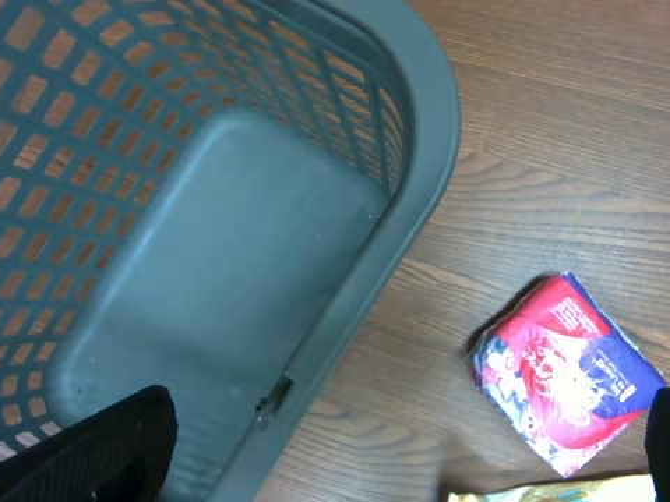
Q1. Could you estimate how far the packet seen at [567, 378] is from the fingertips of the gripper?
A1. The gap is 320 mm.

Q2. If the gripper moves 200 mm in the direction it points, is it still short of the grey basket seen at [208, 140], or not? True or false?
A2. True

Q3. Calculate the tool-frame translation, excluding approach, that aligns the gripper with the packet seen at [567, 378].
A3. Move 136 mm to the right and 188 mm down.

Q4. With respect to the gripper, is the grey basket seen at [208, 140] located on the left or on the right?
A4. Left for the grey basket seen at [208, 140].

